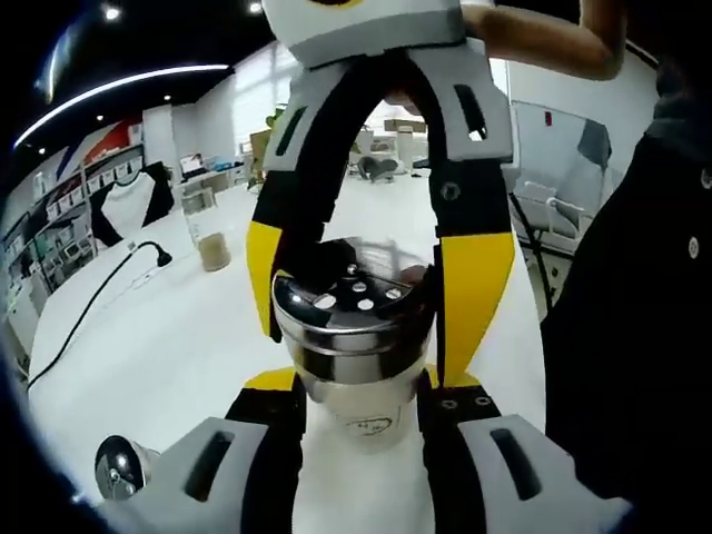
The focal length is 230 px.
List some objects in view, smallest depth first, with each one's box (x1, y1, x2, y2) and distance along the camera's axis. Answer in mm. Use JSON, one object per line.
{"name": "glass jar", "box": [181, 189, 231, 273], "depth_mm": 270}
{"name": "black cable", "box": [27, 241, 172, 392], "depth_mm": 333}
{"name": "cardboard box", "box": [250, 130, 273, 179], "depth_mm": 863}
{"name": "cardboard box", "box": [384, 119, 427, 134], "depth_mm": 1509}

